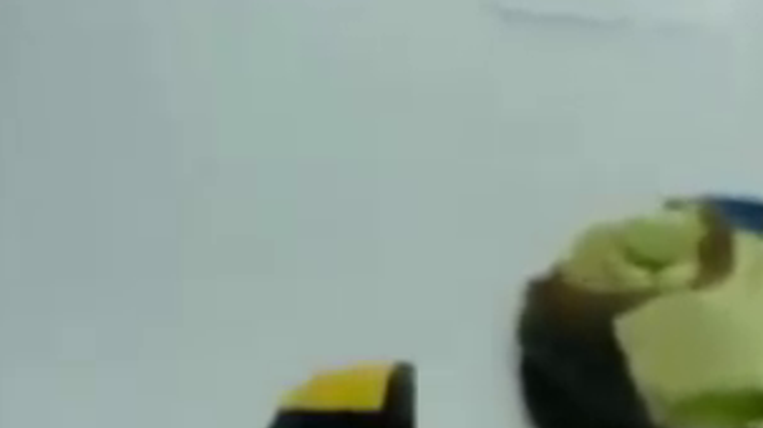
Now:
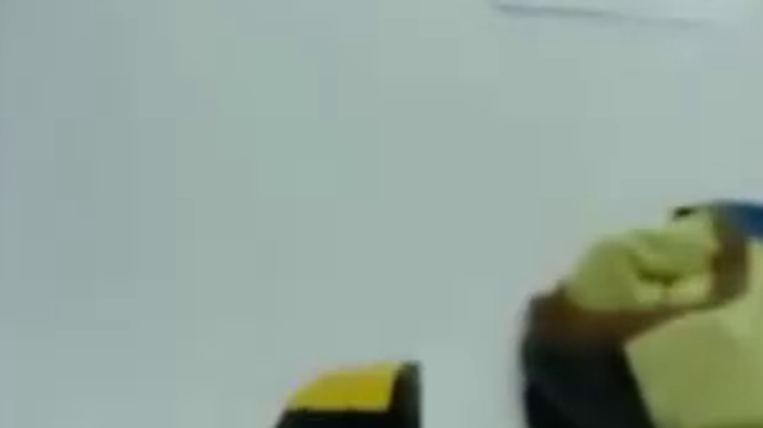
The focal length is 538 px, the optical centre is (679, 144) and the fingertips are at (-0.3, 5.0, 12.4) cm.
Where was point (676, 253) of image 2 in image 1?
[664, 240]
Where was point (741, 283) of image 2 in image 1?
[726, 267]
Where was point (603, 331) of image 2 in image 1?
[593, 308]
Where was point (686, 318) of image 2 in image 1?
[670, 297]
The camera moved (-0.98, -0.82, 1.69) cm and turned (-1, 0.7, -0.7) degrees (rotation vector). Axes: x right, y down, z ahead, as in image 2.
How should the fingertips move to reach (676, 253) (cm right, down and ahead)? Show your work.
Match in image 1: (664, 240)
Lens distortion: small
Corrected for the turn = (664, 240) rotated by (1, -0.7, 0.7) degrees = (656, 230)
Shift in y = 230 - 253 = -23 px
Pixels from centre = 230 - 144 = 86 px
Depth = (focal length * move down - pixels from centre * move ahead) / shift = (538 * (-0.82) - 86 * 1.69) / (-23) = (-441.16 - 145.34) / (-23) = -586.5 / (-23) = 25.5 cm
Right of the camera = (x - centre x) * depth / focal length = (676 - 679) * 25.5 / 538 = -0.1 cm
Down from the camera = (y - centre y) * depth / focal length = (253 - 144) * 25.5 / 538 = 5.2 cm
Offset = (right, down, depth) - fingertips = (-0.1, 5.2, 25.5) - (-0.3, 5.0, 12.4) = (0.2, 0.2, 13.1) cm
Would the fingertips close on that exact spot? no
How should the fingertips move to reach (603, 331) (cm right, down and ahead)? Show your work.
Match in image 1: (593, 308)
Lens distortion: small
Corrected for the turn = (593, 308) rotated by (1, -0.7, 0.7) degrees = (585, 297)
Shift in y = 297 - 331 = -34 px
Pixels from centre = 297 - 144 = 153 px
Depth = (focal length * move down - pixels from centre * move ahead) / shift = (538 * (-0.82) - 153 * 1.69) / (-34) = (-441.16 - 258.57) / (-34) = -699.73 / (-34) = 20.6 cm
Right of the camera: about -3.1 cm
Down from the camera: about 7.5 cm
Offset = (right, down, depth) - fingertips = (-3.1, 7.5, 20.6) - (-0.3, 5.0, 12.4) = (-2.8, 2.5, 8.2) cm
Would the fingertips close on that exact spot? no
